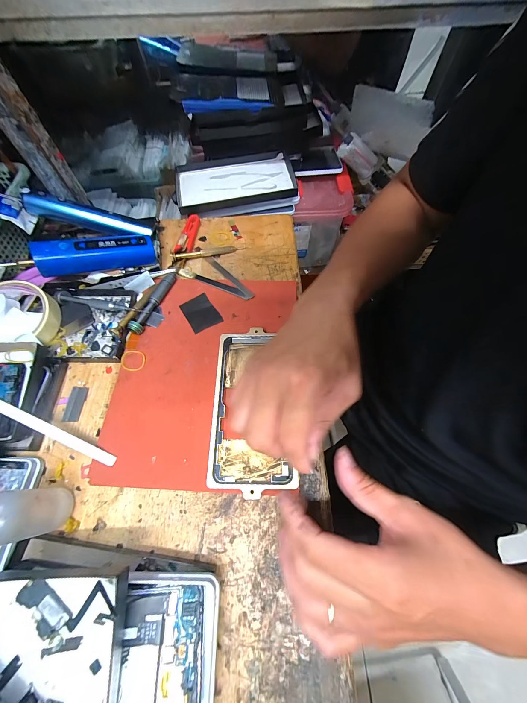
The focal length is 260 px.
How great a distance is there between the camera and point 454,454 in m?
0.29

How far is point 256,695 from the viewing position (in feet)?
0.63

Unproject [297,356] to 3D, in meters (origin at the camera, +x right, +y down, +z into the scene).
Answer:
(0.024, 0.004, 0.184)

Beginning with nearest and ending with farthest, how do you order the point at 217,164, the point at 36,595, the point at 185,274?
the point at 36,595, the point at 185,274, the point at 217,164

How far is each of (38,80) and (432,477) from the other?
0.99 metres

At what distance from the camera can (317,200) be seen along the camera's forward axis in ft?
1.59

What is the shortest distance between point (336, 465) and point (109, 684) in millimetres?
201

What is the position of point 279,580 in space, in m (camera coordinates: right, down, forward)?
(0.014, 0.194, 0.221)

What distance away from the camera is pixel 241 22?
24.1 cm

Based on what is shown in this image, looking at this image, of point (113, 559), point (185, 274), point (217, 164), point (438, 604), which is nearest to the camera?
point (438, 604)

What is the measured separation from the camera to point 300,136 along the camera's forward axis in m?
0.44

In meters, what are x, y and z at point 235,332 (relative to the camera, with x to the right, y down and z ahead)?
(-0.035, -0.024, 0.318)

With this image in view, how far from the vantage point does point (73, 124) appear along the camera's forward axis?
1.991 ft

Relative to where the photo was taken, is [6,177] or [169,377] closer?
[169,377]

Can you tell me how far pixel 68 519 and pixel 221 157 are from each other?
532mm

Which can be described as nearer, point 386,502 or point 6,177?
point 386,502

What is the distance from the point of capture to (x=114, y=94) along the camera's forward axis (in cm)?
58.1

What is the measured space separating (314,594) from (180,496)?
13.8 centimetres

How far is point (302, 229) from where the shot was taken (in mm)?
498

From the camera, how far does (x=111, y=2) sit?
223 mm

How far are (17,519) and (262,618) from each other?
0.666 feet

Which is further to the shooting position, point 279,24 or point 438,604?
point 279,24

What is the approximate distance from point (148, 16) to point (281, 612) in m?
0.52
